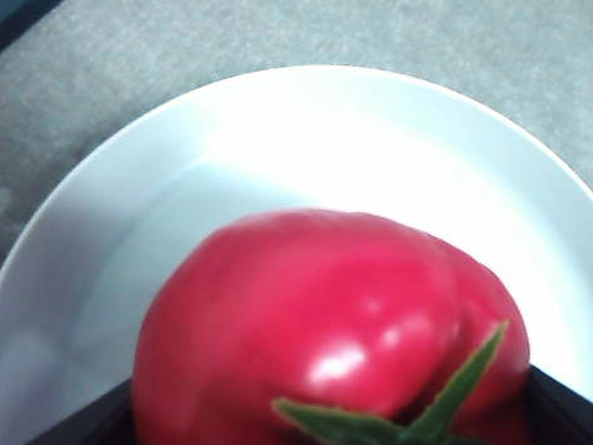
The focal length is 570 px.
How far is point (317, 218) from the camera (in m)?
0.113
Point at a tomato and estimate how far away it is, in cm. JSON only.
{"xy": [348, 312], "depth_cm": 9.5}
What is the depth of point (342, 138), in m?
0.185
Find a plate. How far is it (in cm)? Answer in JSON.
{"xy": [390, 145], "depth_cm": 18.7}
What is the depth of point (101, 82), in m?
0.183
